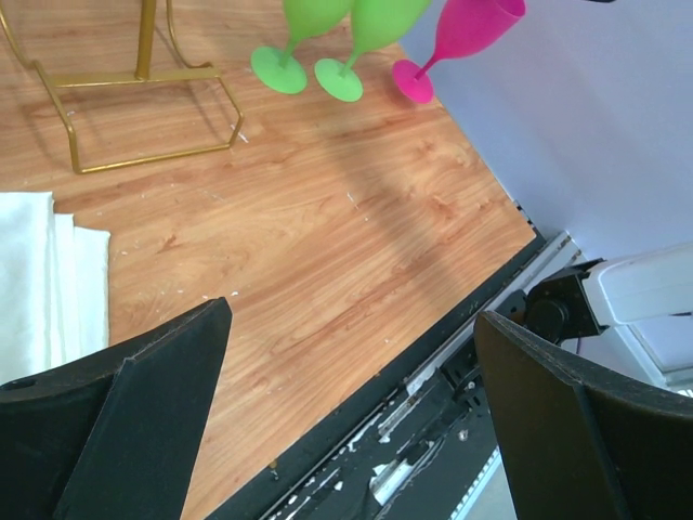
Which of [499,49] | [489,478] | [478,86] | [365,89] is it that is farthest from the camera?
[478,86]

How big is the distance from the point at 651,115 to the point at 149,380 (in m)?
0.703

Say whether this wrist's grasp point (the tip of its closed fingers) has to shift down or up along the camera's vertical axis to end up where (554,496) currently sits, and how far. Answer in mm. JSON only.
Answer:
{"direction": "down", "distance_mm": 31}

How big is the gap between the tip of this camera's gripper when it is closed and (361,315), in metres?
0.294

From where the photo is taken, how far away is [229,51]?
1.649ft

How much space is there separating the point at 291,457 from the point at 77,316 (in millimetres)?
200

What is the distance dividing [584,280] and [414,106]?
0.382 m

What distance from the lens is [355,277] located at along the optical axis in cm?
45.8

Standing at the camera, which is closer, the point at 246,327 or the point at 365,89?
the point at 246,327

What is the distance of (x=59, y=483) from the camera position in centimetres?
6.8

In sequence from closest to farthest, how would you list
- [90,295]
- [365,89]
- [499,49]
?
[90,295]
[365,89]
[499,49]

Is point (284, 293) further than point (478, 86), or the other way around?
point (478, 86)

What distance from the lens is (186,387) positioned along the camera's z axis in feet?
0.372

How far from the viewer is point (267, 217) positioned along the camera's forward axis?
43.4 cm

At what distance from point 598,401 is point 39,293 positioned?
1.096 feet

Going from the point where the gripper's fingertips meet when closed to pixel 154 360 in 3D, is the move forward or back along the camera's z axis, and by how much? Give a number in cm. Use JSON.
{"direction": "back", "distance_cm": 5.4}

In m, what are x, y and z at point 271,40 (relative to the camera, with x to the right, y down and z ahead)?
(-0.107, -0.292, 0.549)

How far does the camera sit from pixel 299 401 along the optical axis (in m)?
0.371

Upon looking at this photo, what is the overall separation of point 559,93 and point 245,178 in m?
0.502

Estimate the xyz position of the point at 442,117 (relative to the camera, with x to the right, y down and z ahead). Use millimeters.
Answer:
(143, -235, 678)

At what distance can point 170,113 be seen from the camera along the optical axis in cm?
42.6

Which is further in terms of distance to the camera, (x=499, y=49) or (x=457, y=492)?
(x=499, y=49)

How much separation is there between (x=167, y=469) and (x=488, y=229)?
577 mm

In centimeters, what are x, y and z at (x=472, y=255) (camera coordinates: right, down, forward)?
(16.2, -1.2, 57.2)

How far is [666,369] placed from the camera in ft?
2.254

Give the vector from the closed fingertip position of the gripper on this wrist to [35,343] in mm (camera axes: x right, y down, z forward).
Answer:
(-207, 34, 123)

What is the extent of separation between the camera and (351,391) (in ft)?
1.309
